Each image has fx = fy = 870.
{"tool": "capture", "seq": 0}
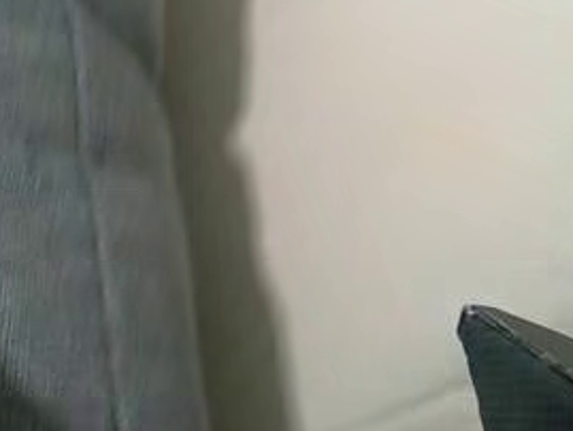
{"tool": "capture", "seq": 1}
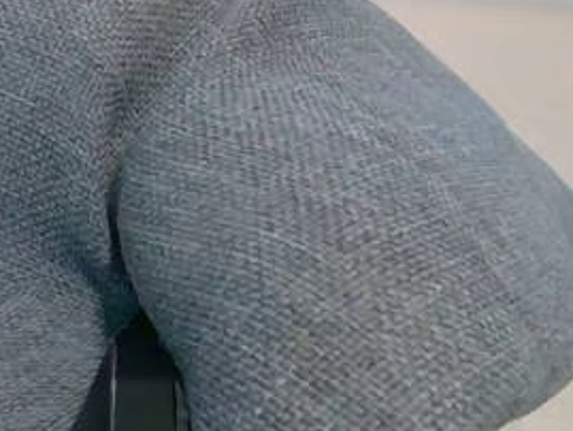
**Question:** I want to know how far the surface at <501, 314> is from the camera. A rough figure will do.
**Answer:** 8 cm.

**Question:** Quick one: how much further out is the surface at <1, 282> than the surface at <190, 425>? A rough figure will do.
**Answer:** 2 cm.

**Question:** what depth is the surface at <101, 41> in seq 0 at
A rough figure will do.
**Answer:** 16 cm.

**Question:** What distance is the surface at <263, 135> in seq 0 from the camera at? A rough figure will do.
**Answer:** 23 cm.

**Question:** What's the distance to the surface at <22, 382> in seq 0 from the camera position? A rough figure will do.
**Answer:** 11 cm.

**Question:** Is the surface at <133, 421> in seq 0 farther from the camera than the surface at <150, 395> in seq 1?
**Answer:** Yes.

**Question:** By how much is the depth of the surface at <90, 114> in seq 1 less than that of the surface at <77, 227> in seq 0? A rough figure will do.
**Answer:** 3 cm.

